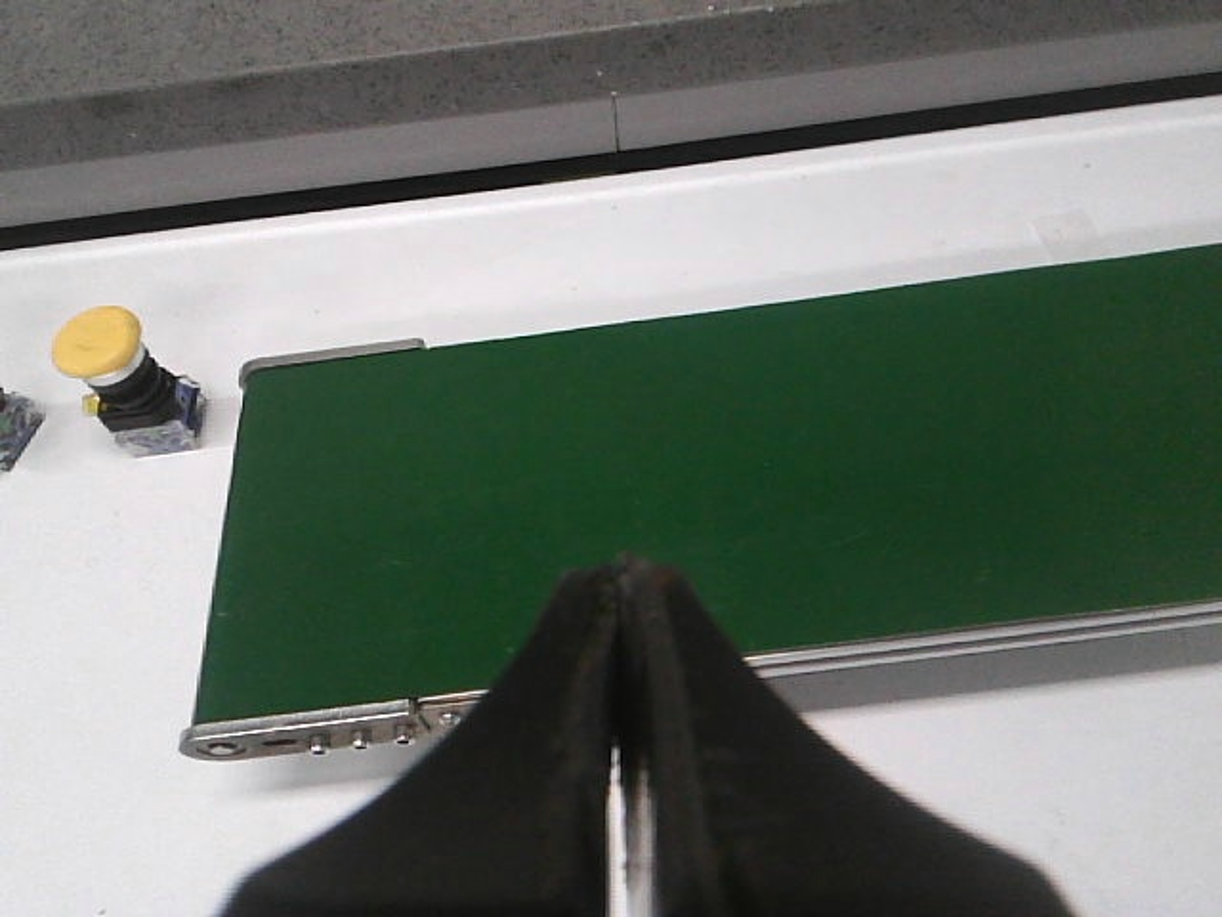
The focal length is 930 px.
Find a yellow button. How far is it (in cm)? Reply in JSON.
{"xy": [100, 342], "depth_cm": 40.4}
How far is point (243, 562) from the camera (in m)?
0.348
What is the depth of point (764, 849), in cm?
6.2
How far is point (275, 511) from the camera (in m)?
0.359
